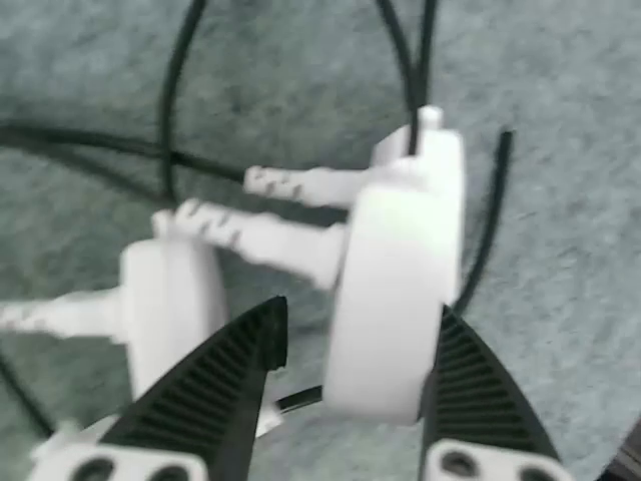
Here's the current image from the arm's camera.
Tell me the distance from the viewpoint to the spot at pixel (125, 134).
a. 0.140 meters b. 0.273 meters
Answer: a.
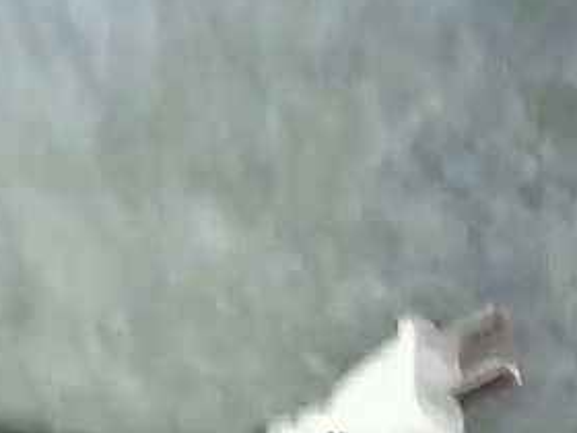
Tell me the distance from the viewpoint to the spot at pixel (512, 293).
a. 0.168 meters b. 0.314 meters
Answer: a.
